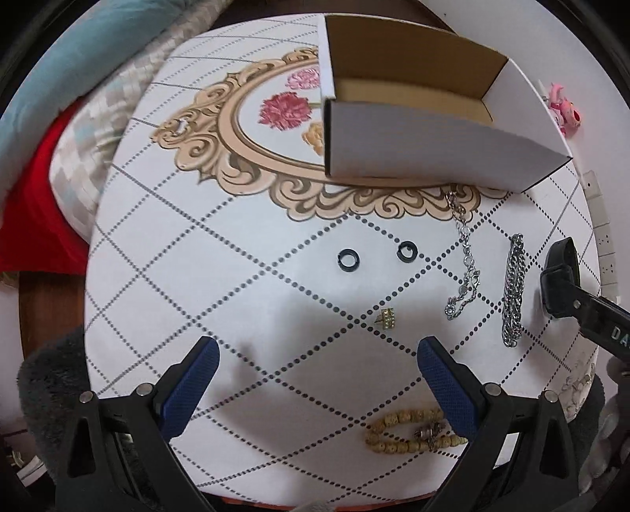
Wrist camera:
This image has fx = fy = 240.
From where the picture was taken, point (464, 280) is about 14.2 cm away.
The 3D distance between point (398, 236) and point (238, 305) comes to 11.0 cm.
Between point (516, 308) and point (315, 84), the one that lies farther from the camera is point (315, 84).
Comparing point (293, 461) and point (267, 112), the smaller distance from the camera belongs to point (293, 461).
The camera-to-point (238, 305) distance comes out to 14.4 cm.
